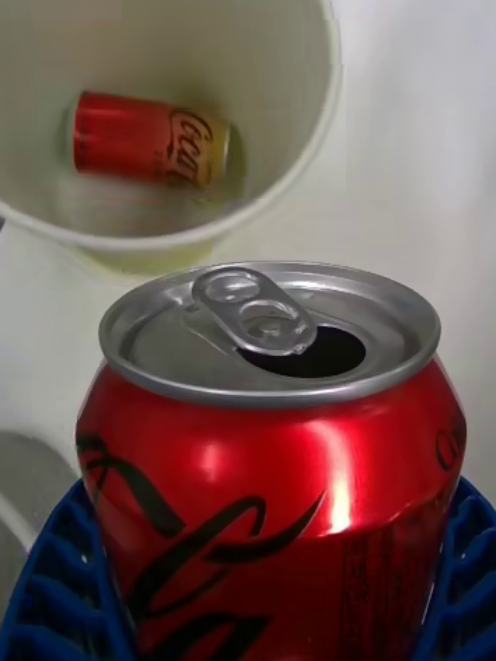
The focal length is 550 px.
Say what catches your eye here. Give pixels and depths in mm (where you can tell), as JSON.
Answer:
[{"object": "can", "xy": [273, 458]}, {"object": "green bin", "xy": [299, 21], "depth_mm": 297}]

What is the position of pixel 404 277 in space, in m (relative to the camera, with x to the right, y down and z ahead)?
(0.149, -0.050, 0.516)

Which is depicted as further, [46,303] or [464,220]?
[464,220]

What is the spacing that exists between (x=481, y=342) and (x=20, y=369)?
0.416 m

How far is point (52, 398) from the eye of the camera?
18.18 inches

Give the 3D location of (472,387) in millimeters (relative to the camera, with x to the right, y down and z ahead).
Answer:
(214, 54, 518)

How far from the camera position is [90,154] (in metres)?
0.415

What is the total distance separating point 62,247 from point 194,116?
0.158m

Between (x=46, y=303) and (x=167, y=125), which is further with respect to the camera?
(x=46, y=303)

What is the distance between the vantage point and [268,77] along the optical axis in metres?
0.365

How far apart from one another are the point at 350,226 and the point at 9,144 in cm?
29.7

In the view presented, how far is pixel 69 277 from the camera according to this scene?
0.471m

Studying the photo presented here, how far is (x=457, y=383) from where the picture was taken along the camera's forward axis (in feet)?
1.693

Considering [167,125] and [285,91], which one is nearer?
[285,91]

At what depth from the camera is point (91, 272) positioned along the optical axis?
18.66 inches

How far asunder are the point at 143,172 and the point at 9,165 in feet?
0.331

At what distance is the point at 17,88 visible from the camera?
35.6 centimetres

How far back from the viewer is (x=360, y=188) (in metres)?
0.517
